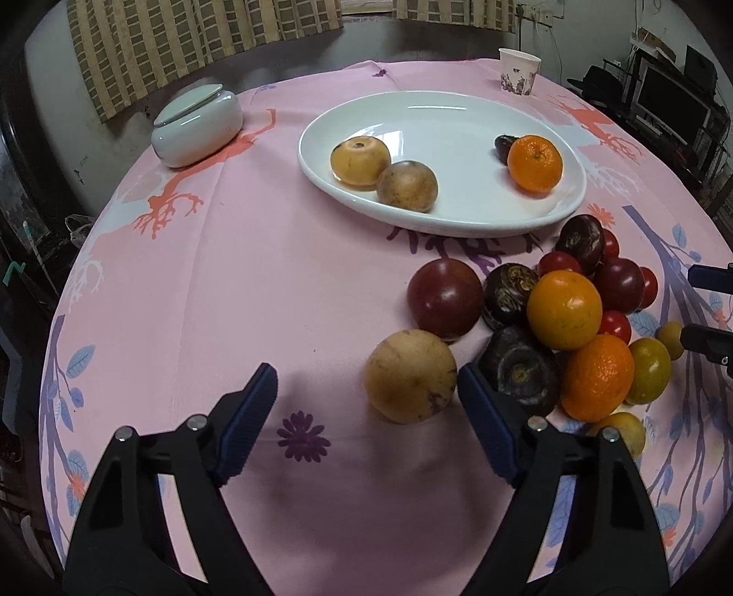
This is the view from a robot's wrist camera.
d(the paper cup at (519, 71), the white oval plate at (458, 117)) (centimeters): 19.6
farther from lens, the tan round fruit or the pale lidded ceramic jar: pale lidded ceramic jar
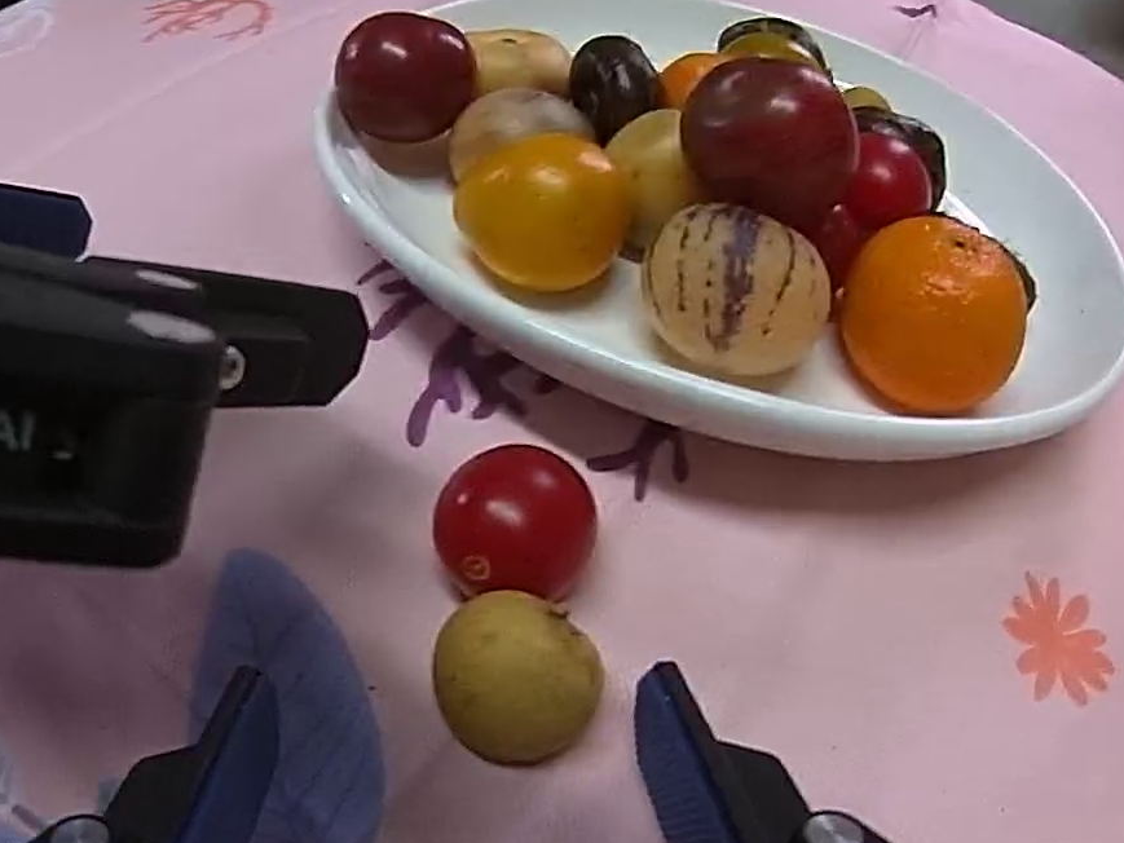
d(the pale striped fruit at (737, 287), the yellow-orange tomato at (543, 210)) (centimeters): 4.8
farther from lens, the pale striped fruit at (737, 287) or the white plate: white plate
